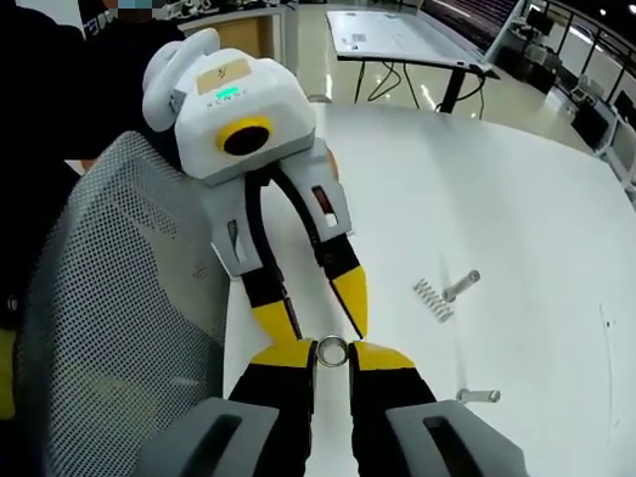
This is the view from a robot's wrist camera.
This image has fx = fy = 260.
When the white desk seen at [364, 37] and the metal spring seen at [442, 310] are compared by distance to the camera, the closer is the metal spring.
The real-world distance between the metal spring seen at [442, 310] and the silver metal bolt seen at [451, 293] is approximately 2.1 cm.
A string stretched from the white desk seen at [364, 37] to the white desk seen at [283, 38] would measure 175.6 cm.
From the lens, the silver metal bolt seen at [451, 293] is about 24.2 cm away.
